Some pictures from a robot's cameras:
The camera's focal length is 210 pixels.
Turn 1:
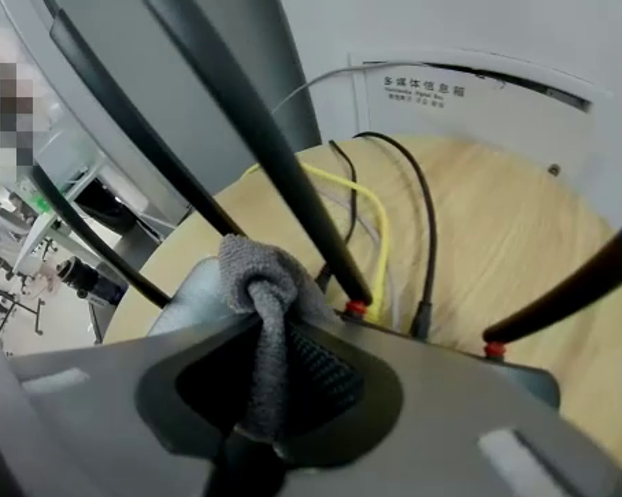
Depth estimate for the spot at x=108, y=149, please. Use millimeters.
In this image, the depth of the spot at x=108, y=149 is roughly 163 mm.
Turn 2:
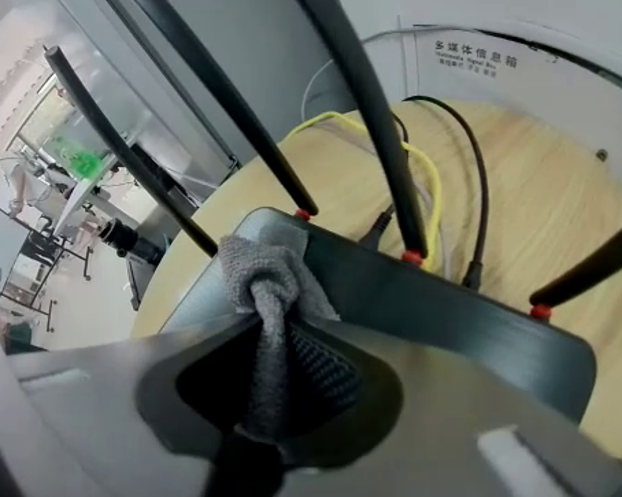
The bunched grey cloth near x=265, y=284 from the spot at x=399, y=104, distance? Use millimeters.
The estimated distance from the spot at x=399, y=104 to the bunched grey cloth near x=265, y=284 is 284 mm.
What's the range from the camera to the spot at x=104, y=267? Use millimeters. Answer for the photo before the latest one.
From the look of it, the spot at x=104, y=267 is 584 mm from the camera.
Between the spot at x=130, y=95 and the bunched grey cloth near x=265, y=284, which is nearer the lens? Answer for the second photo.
In the comparison between the bunched grey cloth near x=265, y=284 and the spot at x=130, y=95, the closer to the camera is the bunched grey cloth near x=265, y=284.
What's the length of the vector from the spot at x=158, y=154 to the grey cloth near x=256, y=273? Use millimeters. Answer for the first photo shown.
The direct distance between the spot at x=158, y=154 and the grey cloth near x=256, y=273 works out to 83 mm.
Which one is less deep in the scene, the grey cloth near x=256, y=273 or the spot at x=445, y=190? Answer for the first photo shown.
Looking at the grey cloth near x=256, y=273 and the spot at x=445, y=190, the camera sits closer to the grey cloth near x=256, y=273.
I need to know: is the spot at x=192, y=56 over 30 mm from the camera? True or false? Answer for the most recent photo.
true
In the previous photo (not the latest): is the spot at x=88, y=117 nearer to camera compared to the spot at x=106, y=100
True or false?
false
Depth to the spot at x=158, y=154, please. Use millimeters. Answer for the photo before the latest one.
The camera depth at the spot at x=158, y=154 is 79 mm.
